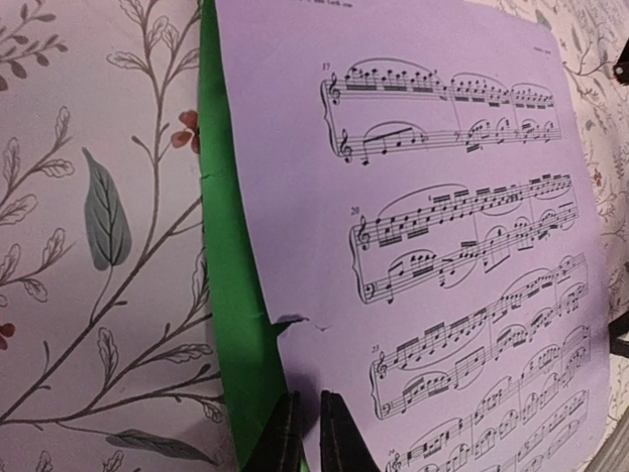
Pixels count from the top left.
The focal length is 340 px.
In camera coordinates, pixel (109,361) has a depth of 82mm.
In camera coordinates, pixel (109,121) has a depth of 84mm.
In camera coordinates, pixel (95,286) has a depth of 82mm.
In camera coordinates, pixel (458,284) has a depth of 124mm.
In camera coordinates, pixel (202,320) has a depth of 92mm.
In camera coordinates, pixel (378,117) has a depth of 113mm.
